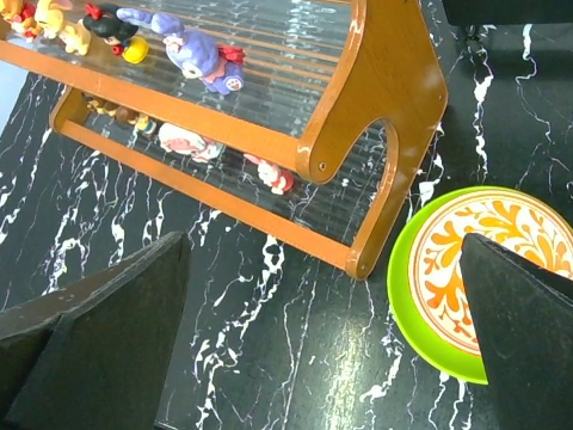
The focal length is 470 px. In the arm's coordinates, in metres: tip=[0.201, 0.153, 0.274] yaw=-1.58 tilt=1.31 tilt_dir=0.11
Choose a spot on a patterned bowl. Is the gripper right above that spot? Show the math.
Patterned bowl: pixel (426, 293)
Going straight down, the gripper lands at: (454, 321)
Offset right in the image ≈ -0.016 m
Offset up in the image ≈ 0.021 m
Image right, in the arm's axes = (cos(yaw), sin(yaw)) = (cos(-1.58), sin(-1.58)) = (-0.009, -1.000)
Image up, in the arm's axes = (-sin(yaw), cos(yaw)) = (1.000, -0.009)
Move = offset right × image right + offset up × image up = -0.016 × (-0.009, -1.000) + 0.021 × (1.000, -0.009) = (0.021, 0.016) m
New position = tip + move = (0.201, 0.153) + (0.021, 0.016) = (0.222, 0.169) m
Distance to move = √(0.021² + 0.016²) = 0.026 m
Lined up (within 0.02 m)? 0.026 ≥ 0.02, so no
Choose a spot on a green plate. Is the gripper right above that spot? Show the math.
Green plate: pixel (463, 364)
Going straight down, the gripper lands at: (454, 321)
Offset right in the image ≈ -0.001 m
Offset up in the image ≈ -0.027 m
Image right, in the arm's axes = (cos(yaw), sin(yaw)) = (cos(-1.58), sin(-1.58)) = (-0.009, -1.000)
Image up, in the arm's axes = (-sin(yaw), cos(yaw)) = (1.000, -0.009)
Move = offset right × image right + offset up × image up = -0.001 × (-0.009, -1.000) + (-0.027) × (1.000, -0.009) = (-0.027, 0.001) m
New position = tip + move = (0.201, 0.153) + (-0.027, 0.001) = (0.174, 0.154) m
Distance to move = √((-0.027)² + 0.001²) = 0.027 m
Lined up (within 0.02 m)? 0.027 ≥ 0.02, so no
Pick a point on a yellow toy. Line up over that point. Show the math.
Yellow toy: pixel (50, 11)
Going straight down, the gripper lands at: (454, 321)
Offset right in the image ≈ -0.284 m
Offset up in the image ≈ 0.256 m
Image right, in the arm's axes = (cos(yaw), sin(yaw)) = (cos(-1.58), sin(-1.58)) = (-0.009, -1.000)
Image up, in the arm's axes = (-sin(yaw), cos(yaw)) = (1.000, -0.009)
Move = offset right × image right + offset up × image up = -0.284 × (-0.009, -1.000) + 0.256 × (1.000, -0.009) = (0.259, 0.282) m
New position = tip + move = (0.201, 0.153) + (0.259, 0.282) = (0.460, 0.435) m
Distance to move = √(0.259² + 0.282²) = 0.383 m
Lined up before the move (within 0.02 m)? 0.383 ≥ 0.02, so no
